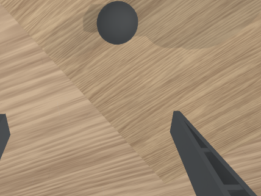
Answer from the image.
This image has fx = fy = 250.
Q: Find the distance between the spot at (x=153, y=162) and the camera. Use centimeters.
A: 37.1 centimeters
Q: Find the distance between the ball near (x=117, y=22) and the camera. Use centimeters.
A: 22.2 centimeters
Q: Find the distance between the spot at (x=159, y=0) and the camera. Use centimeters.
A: 25.8 centimeters
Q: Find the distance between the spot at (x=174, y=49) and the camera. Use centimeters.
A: 28.7 centimeters
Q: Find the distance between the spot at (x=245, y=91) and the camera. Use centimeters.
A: 33.3 centimeters
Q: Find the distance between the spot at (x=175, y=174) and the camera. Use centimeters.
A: 39.2 centimeters
